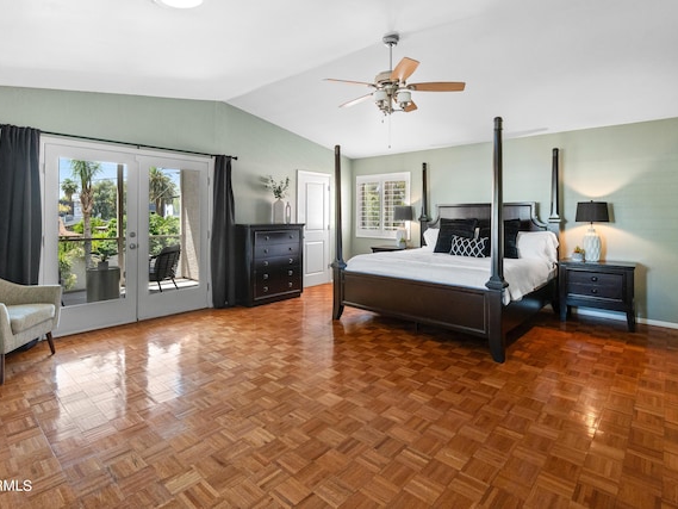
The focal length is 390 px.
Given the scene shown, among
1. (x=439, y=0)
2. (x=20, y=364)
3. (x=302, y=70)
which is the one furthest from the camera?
(x=302, y=70)

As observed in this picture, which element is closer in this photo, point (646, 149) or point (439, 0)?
point (439, 0)

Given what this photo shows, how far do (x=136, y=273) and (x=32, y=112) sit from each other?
1.93 meters

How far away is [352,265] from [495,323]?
5.86 feet

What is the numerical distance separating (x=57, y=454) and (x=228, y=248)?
3.65m

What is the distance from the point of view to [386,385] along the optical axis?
2.95 metres

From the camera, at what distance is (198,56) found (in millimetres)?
3404

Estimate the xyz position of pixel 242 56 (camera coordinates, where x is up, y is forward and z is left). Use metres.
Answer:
(1.78, 3.52, 0.87)

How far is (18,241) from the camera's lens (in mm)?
3629

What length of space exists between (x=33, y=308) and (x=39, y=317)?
0.11 m

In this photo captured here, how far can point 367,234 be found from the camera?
24.7 feet

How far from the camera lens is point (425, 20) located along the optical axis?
3097mm

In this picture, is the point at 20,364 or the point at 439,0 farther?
the point at 20,364

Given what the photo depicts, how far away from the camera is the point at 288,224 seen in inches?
234

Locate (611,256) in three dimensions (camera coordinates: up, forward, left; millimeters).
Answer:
(-29, 4937, -3355)

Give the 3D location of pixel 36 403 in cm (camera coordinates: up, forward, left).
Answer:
(-101, 260, 205)

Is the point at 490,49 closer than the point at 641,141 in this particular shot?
Yes

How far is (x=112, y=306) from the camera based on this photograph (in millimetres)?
4445

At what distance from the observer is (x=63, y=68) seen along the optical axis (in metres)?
3.29

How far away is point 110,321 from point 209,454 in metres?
3.08

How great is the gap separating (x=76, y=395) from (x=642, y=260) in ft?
19.3

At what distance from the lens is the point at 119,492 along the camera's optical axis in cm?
175

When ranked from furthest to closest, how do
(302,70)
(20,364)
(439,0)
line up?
(302,70), (20,364), (439,0)
